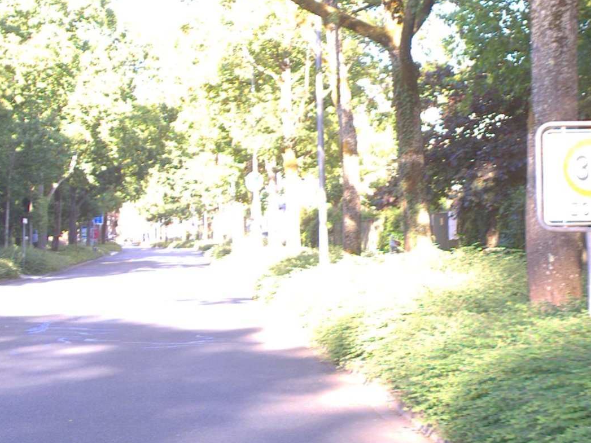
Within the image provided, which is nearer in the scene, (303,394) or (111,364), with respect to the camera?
(303,394)

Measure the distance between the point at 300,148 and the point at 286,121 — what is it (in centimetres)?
97

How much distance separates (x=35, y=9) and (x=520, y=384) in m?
54.1

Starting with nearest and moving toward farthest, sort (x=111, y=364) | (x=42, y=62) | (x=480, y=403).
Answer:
(x=480, y=403) < (x=111, y=364) < (x=42, y=62)

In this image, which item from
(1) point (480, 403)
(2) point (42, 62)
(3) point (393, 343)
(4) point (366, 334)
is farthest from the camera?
(2) point (42, 62)

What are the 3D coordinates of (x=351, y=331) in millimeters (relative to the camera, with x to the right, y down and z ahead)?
(629, 1234, 21823)

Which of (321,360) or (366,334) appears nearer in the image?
(366,334)

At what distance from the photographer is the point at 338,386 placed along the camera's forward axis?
19.6 metres

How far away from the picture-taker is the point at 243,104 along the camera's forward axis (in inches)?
2858

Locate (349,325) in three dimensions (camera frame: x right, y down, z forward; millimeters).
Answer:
(655, 1256, 23384)

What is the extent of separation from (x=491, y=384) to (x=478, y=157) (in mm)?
34827

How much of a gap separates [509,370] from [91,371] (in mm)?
10505

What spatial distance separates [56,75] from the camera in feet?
208

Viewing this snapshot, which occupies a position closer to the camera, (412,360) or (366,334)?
(412,360)

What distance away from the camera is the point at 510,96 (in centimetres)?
4555

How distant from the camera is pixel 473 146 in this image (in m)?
47.0

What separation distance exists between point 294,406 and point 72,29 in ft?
169

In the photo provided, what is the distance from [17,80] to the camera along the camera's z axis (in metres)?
59.4

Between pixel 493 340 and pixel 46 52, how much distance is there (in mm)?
50761

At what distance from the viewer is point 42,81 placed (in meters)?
63.9

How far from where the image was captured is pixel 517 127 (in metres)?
49.7

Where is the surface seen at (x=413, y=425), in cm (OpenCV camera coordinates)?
(94, 162, 1545)

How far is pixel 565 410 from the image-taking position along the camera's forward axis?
9.64m
